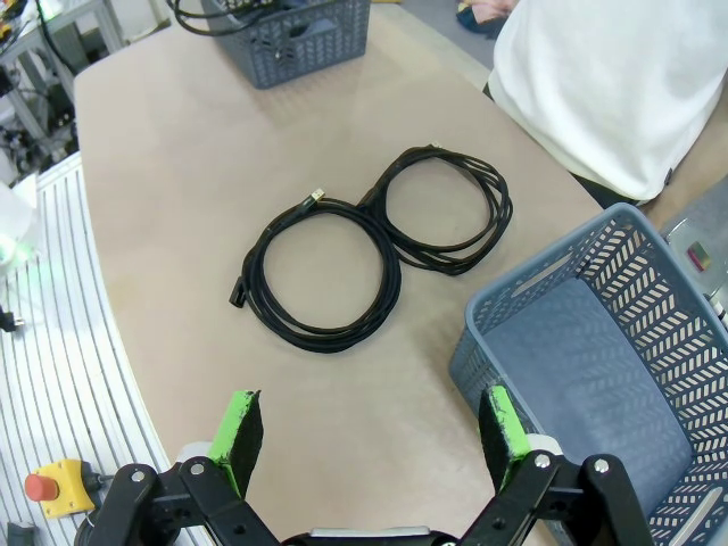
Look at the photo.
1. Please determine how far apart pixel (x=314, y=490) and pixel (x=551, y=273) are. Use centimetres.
29.9 cm
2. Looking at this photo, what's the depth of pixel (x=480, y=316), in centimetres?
33.1 cm
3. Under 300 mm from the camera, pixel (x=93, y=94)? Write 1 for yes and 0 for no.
0
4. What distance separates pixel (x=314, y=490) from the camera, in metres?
0.341 m
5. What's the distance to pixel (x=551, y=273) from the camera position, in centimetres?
36.3 cm
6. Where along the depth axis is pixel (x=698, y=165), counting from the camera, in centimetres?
41.6 cm
